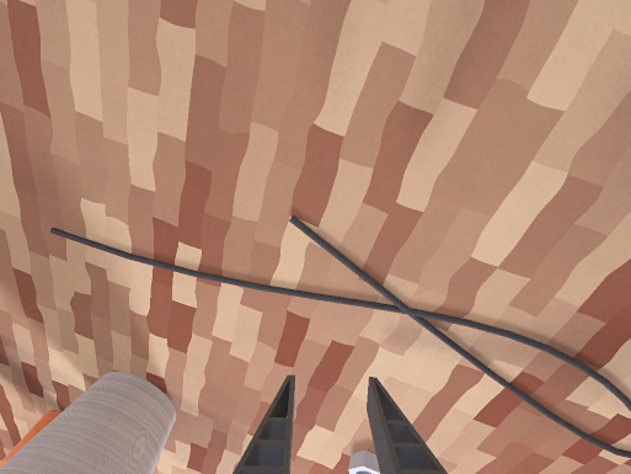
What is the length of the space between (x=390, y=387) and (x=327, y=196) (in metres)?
0.109

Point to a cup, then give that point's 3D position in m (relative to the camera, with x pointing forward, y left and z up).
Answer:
(75,473), at (0.190, 0.119, -0.118)

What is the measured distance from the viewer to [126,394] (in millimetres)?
234

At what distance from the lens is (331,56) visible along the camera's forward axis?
12.8 centimetres

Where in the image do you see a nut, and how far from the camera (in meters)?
[367, 464], 0.224 meters

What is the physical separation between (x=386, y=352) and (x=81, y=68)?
0.574 ft

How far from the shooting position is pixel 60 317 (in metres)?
0.234

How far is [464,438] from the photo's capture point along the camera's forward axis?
0.205 m

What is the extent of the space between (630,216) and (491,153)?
51 mm

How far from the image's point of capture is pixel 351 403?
8.34 inches

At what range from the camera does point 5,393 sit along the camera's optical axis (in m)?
0.304

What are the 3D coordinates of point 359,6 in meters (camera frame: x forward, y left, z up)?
(0.119, -0.013, 0.068)

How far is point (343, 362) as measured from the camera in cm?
19.7

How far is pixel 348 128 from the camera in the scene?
13.8cm

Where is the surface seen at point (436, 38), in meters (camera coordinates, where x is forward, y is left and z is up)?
(0.118, -0.036, 0.059)

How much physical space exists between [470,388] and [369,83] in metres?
0.147
